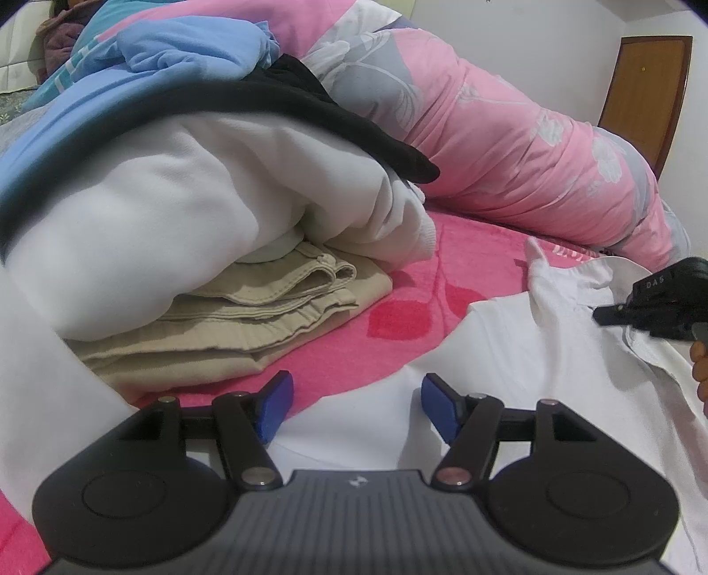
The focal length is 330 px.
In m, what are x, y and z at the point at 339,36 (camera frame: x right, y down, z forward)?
(-0.020, -0.287, 0.272)

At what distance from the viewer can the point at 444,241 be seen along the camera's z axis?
34.0 centimetres

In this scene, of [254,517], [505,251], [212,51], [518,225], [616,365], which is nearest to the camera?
[254,517]

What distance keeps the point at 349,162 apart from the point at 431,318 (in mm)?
128

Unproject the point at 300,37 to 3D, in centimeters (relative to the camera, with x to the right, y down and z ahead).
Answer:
(-6.2, -28.2, 26.4)

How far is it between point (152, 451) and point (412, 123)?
1.185ft

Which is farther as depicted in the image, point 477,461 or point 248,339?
point 248,339

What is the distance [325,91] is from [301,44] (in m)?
0.077

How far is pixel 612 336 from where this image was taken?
0.251 m

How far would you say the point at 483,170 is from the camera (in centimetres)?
36.9

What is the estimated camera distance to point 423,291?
0.261m

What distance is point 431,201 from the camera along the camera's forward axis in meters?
0.412

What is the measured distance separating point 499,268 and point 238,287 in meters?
0.270

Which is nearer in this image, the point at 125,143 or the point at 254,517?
the point at 254,517

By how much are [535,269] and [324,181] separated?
0.263 m

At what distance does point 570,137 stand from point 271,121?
1.666 feet

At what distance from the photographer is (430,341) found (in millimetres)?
214

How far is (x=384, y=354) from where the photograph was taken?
0.633ft

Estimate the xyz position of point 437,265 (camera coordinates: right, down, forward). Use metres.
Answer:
(0.074, -0.033, 0.300)

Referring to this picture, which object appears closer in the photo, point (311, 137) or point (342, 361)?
point (311, 137)

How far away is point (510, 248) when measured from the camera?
14.79 inches

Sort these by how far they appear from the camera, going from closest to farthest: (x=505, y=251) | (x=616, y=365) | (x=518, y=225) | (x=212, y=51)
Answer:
(x=212, y=51) < (x=616, y=365) < (x=505, y=251) < (x=518, y=225)

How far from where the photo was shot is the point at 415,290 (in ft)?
0.851
